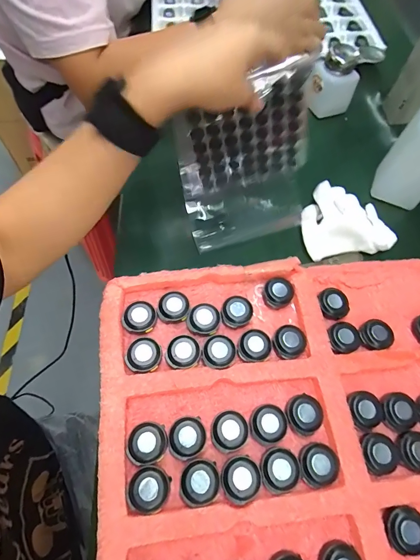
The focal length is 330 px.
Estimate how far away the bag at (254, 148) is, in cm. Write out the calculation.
Edge pixels: (317, 53), (199, 251)
Actual span ≈ 24.8 cm
Span in the image = √((317 - 199)² + (251 - 53)²) = 230 px
Distance = focal length · actual span / span in the image = 330 · 24.8 / 230 = 35.6 cm
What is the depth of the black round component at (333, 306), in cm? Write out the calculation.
Edge pixels: (333, 288), (333, 320)
Actual span ≈ 3.1 cm
Span in the image = 320 - 288 = 32 px
Distance = focal length · actual span / span in the image = 330 · 3.1 / 32 = 32.0 cm
